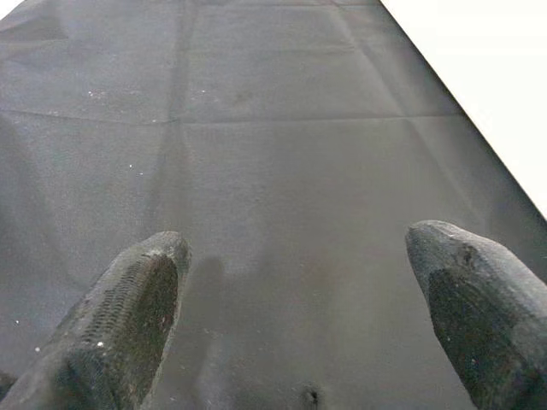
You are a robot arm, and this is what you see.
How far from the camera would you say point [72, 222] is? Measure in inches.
Roughly 7.6 inches
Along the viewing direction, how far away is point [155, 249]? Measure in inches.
Roughly 3.2 inches
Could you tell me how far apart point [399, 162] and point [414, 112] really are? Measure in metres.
Roughly 0.070 metres
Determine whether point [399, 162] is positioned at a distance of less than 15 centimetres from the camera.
No
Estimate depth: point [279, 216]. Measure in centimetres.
Roughly 20.3 centimetres
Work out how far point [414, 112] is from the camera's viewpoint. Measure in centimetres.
Roughly 28.7 centimetres
